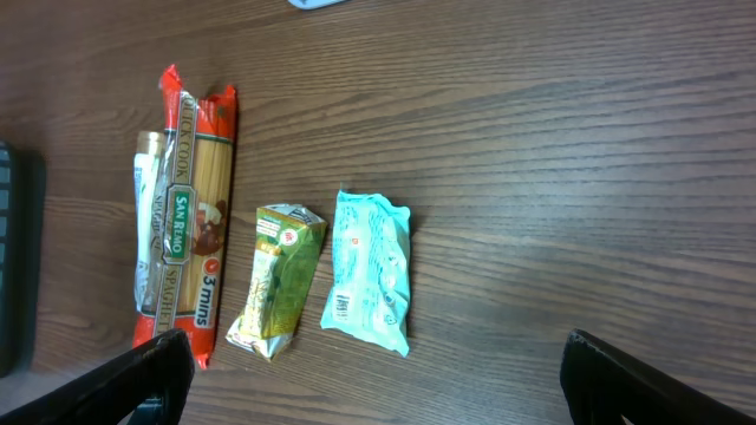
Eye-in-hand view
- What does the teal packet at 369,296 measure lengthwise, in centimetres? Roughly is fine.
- At full length, the teal packet at 369,296 measures close to 12 centimetres.
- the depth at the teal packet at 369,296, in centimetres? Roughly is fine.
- The camera sees the teal packet at 369,296 at a depth of 32 centimetres.
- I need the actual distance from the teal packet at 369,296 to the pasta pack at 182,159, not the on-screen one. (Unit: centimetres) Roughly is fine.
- From the teal packet at 369,296 to the pasta pack at 182,159 it is 23 centimetres.
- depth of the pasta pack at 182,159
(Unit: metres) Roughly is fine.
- Seen from the camera, the pasta pack at 182,159 lies at a depth of 0.38 metres.
